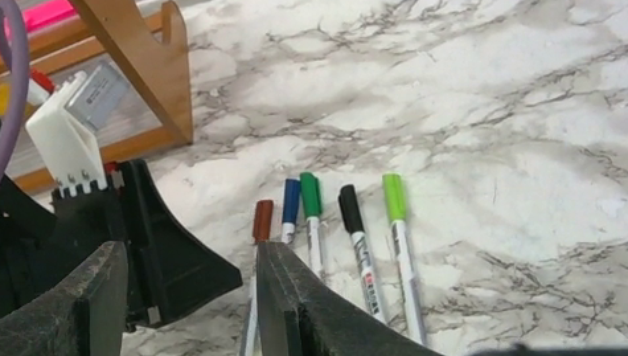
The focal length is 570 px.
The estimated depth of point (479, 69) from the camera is 0.489 m.
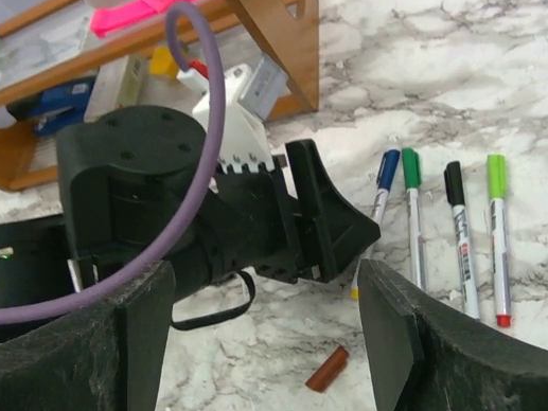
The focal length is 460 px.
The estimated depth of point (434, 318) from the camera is 0.092 m.
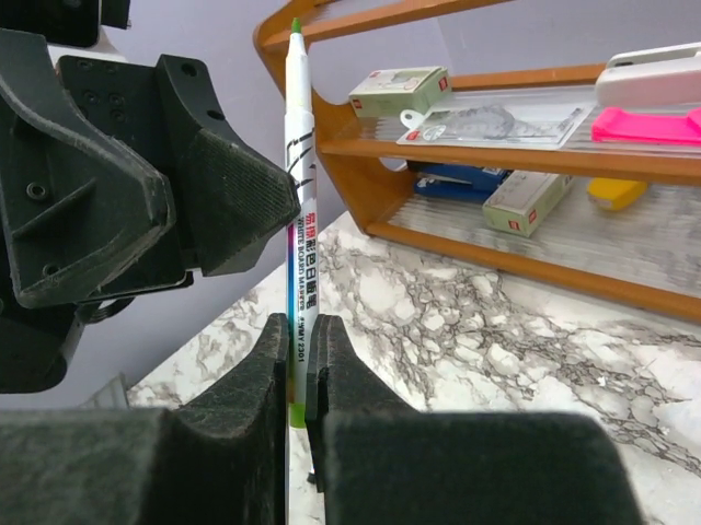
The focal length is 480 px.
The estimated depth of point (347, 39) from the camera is 0.708 m.
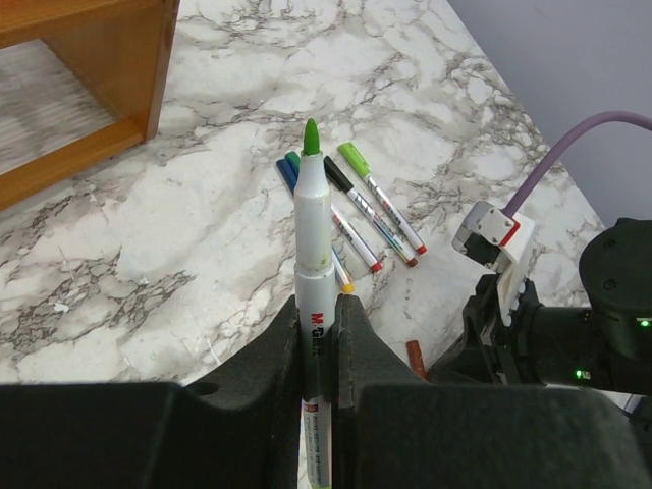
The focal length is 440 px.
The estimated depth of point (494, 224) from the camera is 0.284 m.
